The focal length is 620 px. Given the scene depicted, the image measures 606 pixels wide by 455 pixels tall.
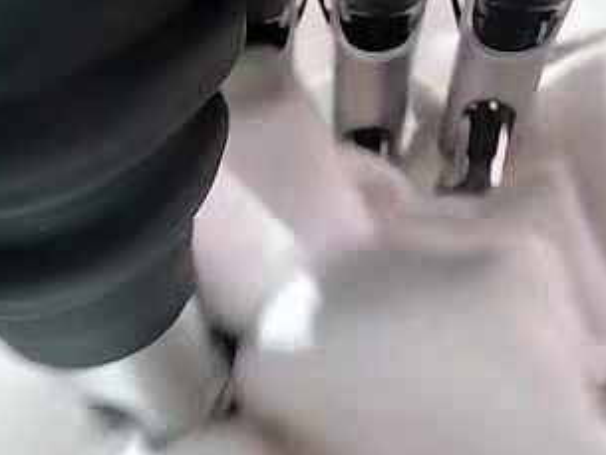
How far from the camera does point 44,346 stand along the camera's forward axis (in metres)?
0.067

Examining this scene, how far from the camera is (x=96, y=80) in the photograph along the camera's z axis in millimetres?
48

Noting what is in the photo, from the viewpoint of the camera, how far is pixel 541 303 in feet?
0.284

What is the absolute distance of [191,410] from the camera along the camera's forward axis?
0.081 m

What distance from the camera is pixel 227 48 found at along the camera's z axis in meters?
0.058

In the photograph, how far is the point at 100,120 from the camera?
48 mm

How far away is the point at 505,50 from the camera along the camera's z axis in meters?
0.128

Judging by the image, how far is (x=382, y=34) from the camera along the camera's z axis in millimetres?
139

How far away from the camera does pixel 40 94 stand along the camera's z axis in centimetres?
4.6
